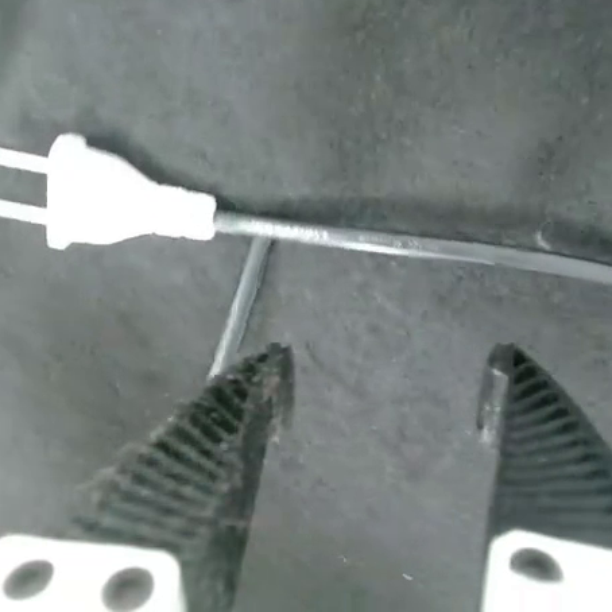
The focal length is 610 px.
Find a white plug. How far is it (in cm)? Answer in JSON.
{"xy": [103, 204], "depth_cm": 15.3}
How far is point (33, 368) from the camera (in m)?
0.183
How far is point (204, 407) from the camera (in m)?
0.107
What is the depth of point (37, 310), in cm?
17.5
